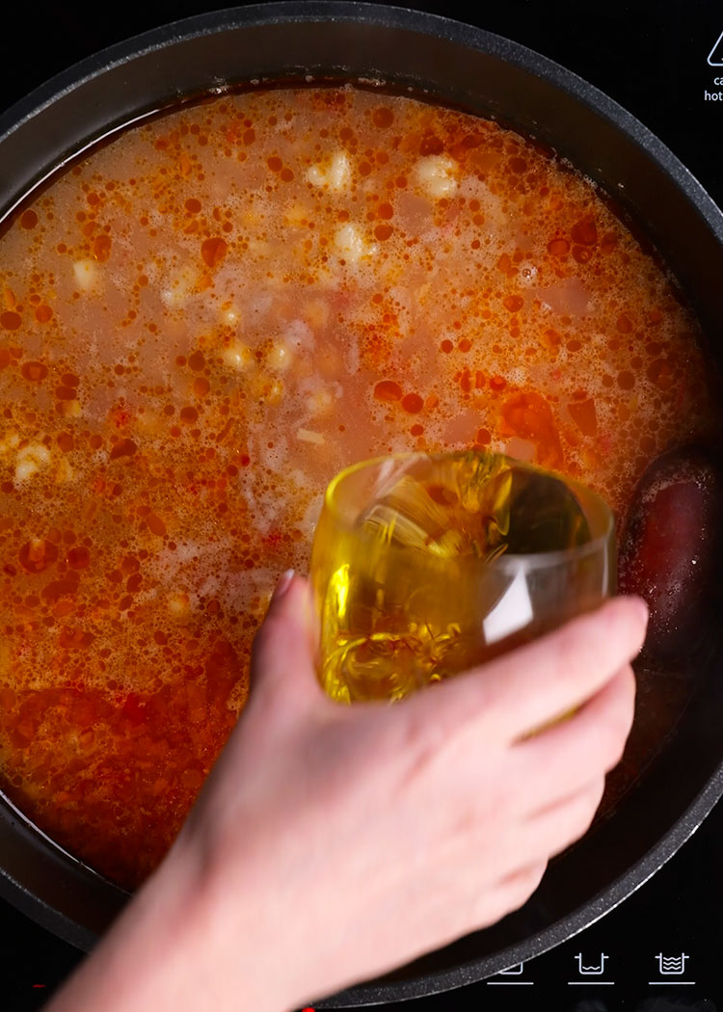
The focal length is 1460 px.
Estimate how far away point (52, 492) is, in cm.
51.8
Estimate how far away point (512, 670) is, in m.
0.348
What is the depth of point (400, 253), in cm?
51.6
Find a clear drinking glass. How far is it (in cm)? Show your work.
Position in the image: (447, 567)
Endpoints: (317, 609), (608, 509)
Apparent span = sqrt((608 - 317)^2 + (609 - 509)^2) = 308 px
True span: about 8.5 cm
Distance = focal length * true span / apparent span = 1460 * 8.5 / 308 = 40.3 cm
